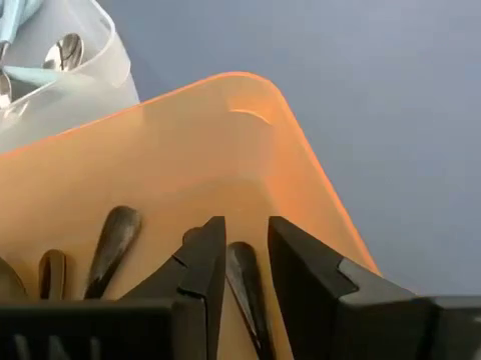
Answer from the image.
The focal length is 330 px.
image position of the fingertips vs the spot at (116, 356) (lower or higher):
higher
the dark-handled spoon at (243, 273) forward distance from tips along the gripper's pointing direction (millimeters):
24
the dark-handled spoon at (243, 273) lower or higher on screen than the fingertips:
lower
